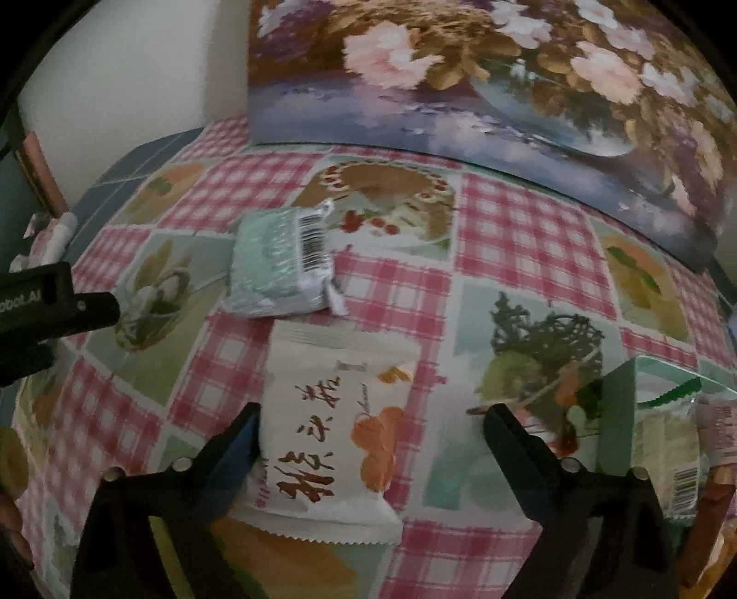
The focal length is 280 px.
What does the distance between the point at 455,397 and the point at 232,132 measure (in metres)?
0.41

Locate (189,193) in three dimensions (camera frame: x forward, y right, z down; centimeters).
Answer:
(20.9, -17.7, -12.6)

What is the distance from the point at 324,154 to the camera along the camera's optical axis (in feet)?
0.74

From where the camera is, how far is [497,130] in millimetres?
186

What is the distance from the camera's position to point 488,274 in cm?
15.2

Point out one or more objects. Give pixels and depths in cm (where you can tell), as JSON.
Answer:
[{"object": "tabletop", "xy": [521, 240], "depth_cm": 16.8}, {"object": "green box", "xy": [620, 415]}, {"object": "white snack packet", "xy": [336, 424], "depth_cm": 9.1}, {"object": "pale green packet", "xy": [277, 263], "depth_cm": 12.4}]

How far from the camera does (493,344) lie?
13.1 centimetres

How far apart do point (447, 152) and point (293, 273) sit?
0.631 feet

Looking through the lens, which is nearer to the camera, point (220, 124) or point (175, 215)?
point (175, 215)

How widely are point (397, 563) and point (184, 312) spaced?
17.0 centimetres

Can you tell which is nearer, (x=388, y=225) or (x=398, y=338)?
(x=398, y=338)

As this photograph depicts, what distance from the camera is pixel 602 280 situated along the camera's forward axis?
0.503 ft

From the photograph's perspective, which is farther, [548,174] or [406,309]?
[548,174]

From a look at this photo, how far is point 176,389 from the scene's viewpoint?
119mm

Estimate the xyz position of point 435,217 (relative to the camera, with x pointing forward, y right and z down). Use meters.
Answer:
(0.177, 0.042, -0.072)

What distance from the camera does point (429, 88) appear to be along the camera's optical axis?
0.18 m

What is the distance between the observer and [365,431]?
0.09 metres

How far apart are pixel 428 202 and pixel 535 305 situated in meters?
0.10
